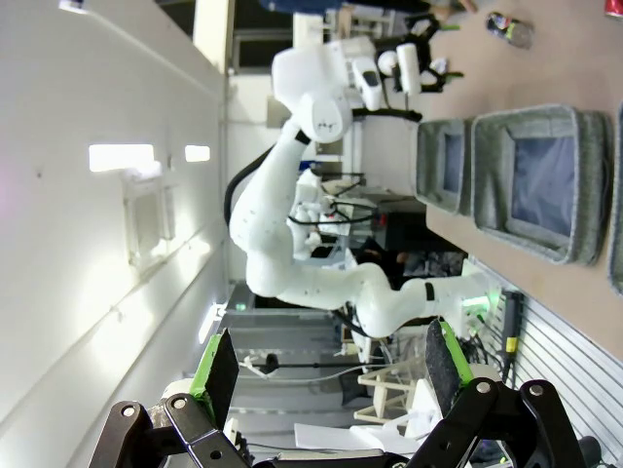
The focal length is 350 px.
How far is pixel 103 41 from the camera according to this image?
6.805ft

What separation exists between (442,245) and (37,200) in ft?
7.86

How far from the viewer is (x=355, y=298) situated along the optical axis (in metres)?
0.97

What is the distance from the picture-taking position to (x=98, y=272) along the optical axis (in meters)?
2.24

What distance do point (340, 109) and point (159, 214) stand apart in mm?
3193

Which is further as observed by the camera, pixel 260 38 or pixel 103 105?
pixel 260 38

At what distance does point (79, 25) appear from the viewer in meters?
1.72

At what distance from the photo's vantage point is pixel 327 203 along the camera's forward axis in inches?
89.36

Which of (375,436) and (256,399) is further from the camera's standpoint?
(256,399)

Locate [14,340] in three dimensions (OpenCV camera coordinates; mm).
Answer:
(-1497, 500, 1318)

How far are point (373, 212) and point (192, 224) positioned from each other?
2907 millimetres

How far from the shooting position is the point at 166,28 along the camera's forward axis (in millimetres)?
3232

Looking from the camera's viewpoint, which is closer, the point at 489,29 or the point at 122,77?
the point at 489,29

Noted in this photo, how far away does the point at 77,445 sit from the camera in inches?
65.72

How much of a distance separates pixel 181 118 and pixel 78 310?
282.3 cm

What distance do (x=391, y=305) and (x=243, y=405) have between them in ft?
10.07

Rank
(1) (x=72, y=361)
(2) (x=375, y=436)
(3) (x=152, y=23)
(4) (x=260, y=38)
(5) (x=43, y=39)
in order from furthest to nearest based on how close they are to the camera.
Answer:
(4) (x=260, y=38), (3) (x=152, y=23), (1) (x=72, y=361), (5) (x=43, y=39), (2) (x=375, y=436)

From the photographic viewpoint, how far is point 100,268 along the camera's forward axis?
227.2 centimetres

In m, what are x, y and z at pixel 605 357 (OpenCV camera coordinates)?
(0.553, 0.214, 0.471)

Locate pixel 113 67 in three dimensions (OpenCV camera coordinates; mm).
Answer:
(-1541, -1374, 2296)

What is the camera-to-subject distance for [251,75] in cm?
617.9

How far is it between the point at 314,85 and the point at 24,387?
1.97m

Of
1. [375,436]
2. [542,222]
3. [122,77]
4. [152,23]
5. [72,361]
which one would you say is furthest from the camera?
[152,23]
